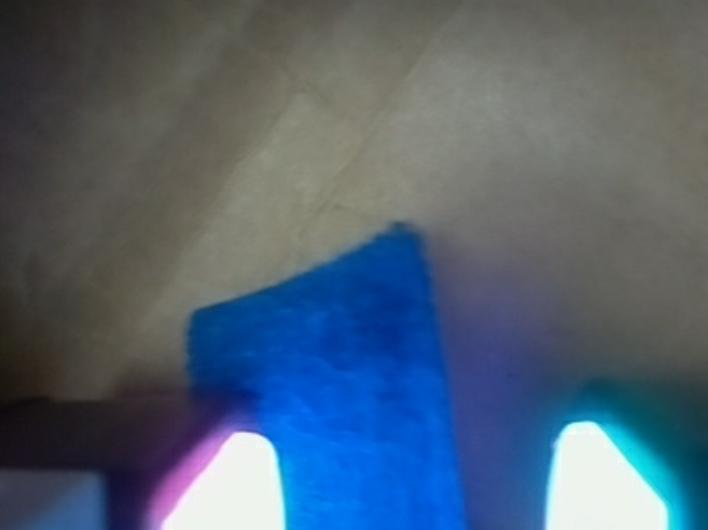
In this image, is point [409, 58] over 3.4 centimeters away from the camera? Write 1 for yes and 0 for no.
1

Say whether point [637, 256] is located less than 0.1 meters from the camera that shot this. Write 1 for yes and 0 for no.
1

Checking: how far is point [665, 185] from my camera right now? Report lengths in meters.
about 0.064 meters

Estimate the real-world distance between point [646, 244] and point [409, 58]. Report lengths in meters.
about 0.035 meters

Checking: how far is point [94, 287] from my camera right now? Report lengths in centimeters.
about 7.0 centimeters

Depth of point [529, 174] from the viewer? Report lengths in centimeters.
about 6.5 centimeters

